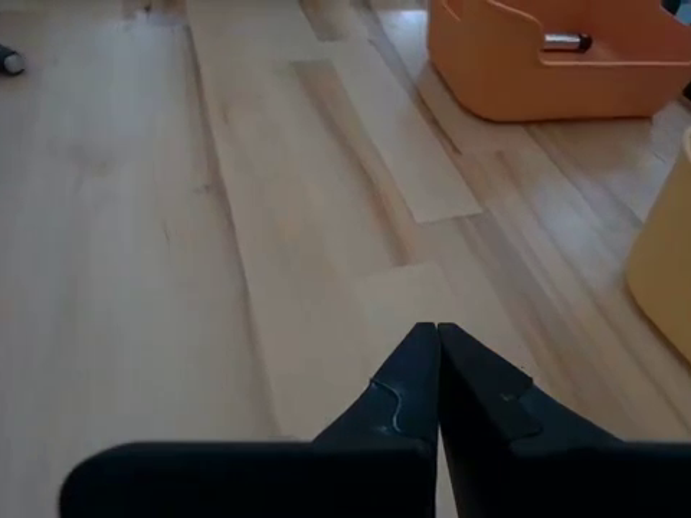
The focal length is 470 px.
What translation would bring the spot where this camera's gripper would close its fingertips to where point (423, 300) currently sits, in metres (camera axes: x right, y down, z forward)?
(0.017, 0.000, 0.110)

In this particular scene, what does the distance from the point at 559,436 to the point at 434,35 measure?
1.120 feet

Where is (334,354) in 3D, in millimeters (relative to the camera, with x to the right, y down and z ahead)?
(-4, 40, 196)

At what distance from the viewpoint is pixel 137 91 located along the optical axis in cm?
30.4

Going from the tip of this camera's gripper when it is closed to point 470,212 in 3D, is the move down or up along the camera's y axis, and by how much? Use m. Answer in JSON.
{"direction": "up", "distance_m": 0.046}

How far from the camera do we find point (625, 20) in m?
0.380

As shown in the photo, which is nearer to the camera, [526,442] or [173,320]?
[526,442]

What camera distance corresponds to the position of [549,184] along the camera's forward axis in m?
0.281

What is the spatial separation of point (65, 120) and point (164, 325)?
15.8 centimetres

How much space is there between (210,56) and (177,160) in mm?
115

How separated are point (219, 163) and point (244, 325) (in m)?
0.108

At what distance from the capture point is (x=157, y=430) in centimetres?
17.1

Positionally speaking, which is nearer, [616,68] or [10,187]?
[10,187]

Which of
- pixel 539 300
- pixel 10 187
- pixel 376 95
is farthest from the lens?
pixel 376 95

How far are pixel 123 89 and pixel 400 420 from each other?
0.309 metres

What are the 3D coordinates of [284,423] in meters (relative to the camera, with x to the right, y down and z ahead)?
(-0.022, 0.061, 0.176)

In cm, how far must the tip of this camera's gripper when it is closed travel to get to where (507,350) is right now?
11.0

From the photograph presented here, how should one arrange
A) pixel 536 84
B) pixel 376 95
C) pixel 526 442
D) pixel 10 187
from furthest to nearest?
1. pixel 376 95
2. pixel 536 84
3. pixel 10 187
4. pixel 526 442

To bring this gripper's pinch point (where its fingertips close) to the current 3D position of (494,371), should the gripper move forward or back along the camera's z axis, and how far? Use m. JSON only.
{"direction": "back", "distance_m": 0.032}

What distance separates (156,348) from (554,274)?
19.0 centimetres

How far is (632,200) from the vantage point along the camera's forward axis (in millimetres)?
278

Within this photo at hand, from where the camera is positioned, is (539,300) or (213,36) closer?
(539,300)

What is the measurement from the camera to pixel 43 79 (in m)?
0.304

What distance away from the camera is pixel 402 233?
0.243 meters

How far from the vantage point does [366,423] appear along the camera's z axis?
0.200 feet

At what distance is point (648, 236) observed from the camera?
21.0 centimetres

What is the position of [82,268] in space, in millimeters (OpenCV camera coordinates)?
(-114, 4, 214)
